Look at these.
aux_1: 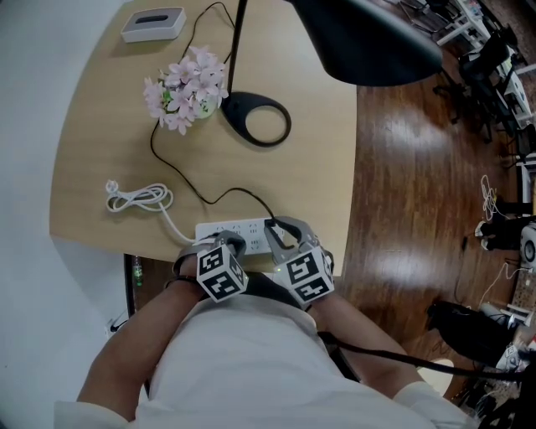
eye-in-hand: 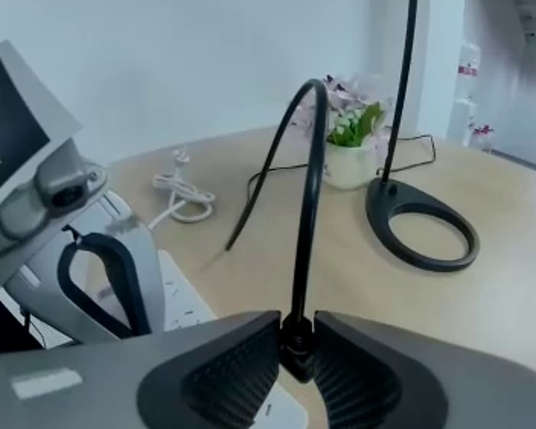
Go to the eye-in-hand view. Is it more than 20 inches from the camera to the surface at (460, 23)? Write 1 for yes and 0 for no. 1
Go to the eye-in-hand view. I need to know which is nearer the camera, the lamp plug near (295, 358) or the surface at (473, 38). The lamp plug near (295, 358)
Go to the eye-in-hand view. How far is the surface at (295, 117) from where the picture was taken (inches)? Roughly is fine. 13 inches
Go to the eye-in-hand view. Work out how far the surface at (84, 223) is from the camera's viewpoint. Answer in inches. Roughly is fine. 5 inches
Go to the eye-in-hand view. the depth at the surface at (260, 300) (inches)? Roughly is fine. 9 inches
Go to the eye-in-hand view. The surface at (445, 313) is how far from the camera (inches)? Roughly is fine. 7 inches
